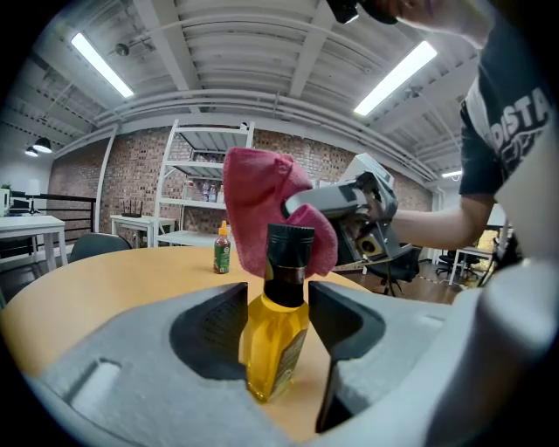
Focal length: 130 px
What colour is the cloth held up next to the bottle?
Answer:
The cloth is pink.
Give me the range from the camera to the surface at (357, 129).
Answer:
203 cm
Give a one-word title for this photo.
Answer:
Wiping
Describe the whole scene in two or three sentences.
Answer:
A gripper holds a dark-capped bottle of yellow liquid near a round table, while a second gripper device holds a pink cloth beside it. A person in a dark shirt stands at the right, and another bottle sits on the table. Behind them is a room with brick walls, white shelving and bright ceiling lights.
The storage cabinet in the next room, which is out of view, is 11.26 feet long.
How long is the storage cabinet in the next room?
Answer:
The storage cabinet is 11.26 feet long.
